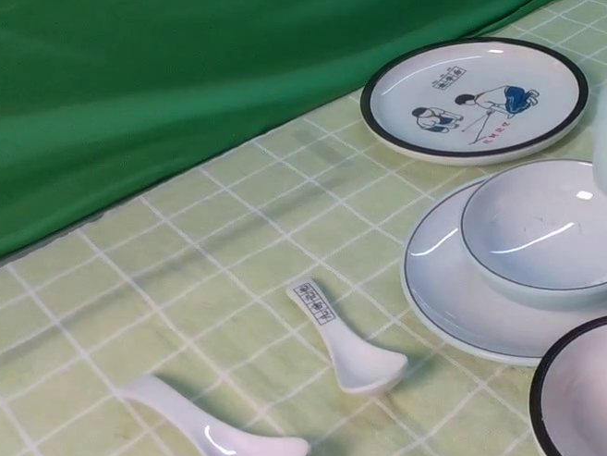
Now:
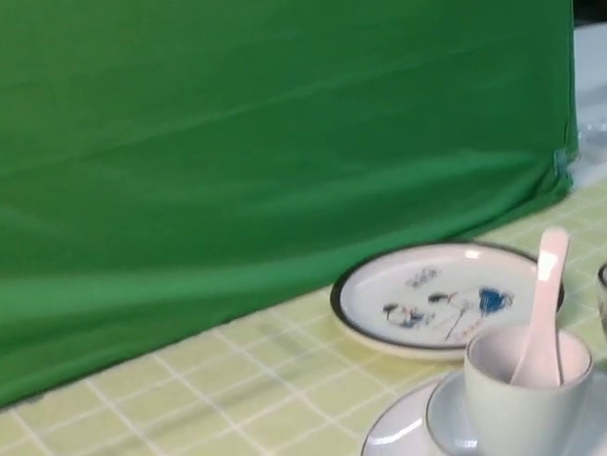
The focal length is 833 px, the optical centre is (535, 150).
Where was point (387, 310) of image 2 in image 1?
[416, 114]
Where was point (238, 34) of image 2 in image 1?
out of view
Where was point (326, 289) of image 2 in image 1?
[356, 95]
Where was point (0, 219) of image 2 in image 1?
[28, 55]
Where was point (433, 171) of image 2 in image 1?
out of view
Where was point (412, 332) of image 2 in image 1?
[442, 137]
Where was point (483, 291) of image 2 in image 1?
[509, 90]
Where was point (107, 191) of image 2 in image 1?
[126, 17]
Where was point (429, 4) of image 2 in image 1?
out of view
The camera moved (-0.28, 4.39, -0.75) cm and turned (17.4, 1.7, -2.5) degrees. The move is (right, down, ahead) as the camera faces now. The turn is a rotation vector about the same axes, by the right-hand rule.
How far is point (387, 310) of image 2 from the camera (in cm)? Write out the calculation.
In image 1: (416, 114)
Lens distortion: small
Without the rotation = (416, 114) rotated by (-17.4, -1.7, 2.5) degrees = (382, 366)
Shift in y = 366 - 310 = 56 px
Pixels from centre = 366 - 150 = 216 px
Depth = (focal length × move down - pixels from centre × move ahead) / shift = (833 × 4.39 - 216 × (-0.75)) / 56 = (3656.87 - (-162)) / 56 = 3818.87 / 56 = 68.2 cm
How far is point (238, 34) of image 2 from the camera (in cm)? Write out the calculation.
In image 1: out of view, so can't triangulate
Depth by eye ≈ 63.4 cm
